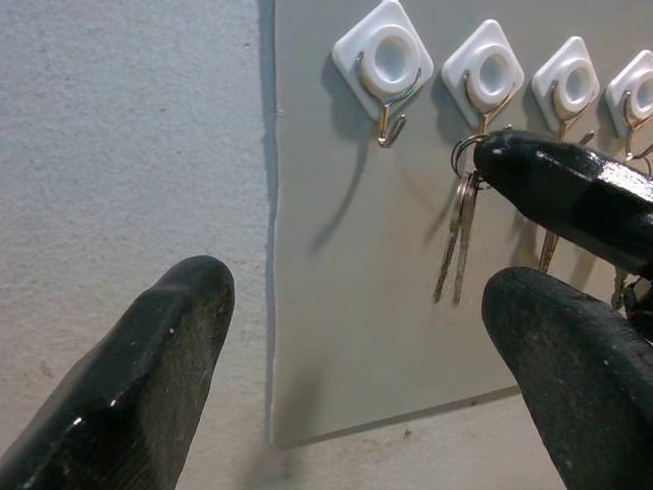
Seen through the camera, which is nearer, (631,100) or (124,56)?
(124,56)

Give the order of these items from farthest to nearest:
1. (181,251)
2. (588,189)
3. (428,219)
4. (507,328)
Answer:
(428,219), (181,251), (588,189), (507,328)

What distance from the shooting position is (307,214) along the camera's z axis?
0.203 meters

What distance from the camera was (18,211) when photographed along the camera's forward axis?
16.2 centimetres

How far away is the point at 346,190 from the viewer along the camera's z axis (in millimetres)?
207

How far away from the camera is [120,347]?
0.205 feet

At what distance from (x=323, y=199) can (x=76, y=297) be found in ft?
0.386

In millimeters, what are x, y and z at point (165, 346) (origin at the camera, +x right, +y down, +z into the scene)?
(-26, 16, 64)

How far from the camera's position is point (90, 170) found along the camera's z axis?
0.167 meters

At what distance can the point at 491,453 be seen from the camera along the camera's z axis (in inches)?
12.10

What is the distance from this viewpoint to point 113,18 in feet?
0.519

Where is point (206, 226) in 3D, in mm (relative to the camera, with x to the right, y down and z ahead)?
(-57, -8, 189)

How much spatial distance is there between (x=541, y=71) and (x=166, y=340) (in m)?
0.240

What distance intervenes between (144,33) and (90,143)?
1.91 inches

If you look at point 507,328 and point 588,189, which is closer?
point 507,328

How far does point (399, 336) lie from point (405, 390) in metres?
0.040

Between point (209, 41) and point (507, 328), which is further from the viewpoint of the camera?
point (209, 41)

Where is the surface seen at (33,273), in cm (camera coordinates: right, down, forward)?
(-12.2, 1.2, 16.9)

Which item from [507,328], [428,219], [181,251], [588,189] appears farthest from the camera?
[428,219]

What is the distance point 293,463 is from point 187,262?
0.191 meters

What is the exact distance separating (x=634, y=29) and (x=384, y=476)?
0.317 metres

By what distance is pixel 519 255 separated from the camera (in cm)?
26.0

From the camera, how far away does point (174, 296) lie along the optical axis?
74 mm
